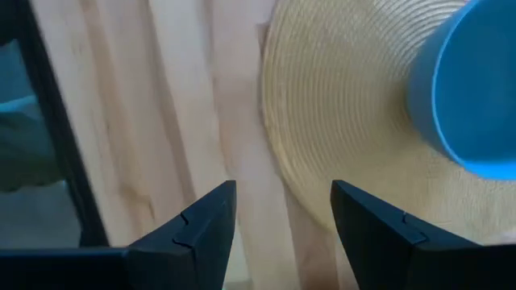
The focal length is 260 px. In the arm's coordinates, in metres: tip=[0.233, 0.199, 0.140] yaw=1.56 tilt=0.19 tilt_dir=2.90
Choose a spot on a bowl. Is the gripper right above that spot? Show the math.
Bowl: pixel (461, 100)
Going straight down, the gripper lands at: (266, 137)
Gap right in the image: about 0.193 m
Gap up in the image: about 0.039 m
Image right, in the arm's axes = (cos(yaw), sin(yaw)) = (cos(1.56), sin(1.56)) = (0.011, 1.000)
Image up, in the arm's axes = (-sin(yaw), cos(yaw)) = (-1.000, 0.011)
Move = gap right * image right + gap up * image up = 0.193 * (0.011, 1.000) + 0.039 * (-1.000, 0.011) = (-0.037, 0.193) m
Goal = tip + move = (0.233, 0.199) + (-0.037, 0.193) = (0.196, 0.392) m
Length of the move = sqrt((-0.037)^2 + 0.193^2) = 0.197 m
Lined up (within 0.02 m)? 0.197 >= 0.02, so no
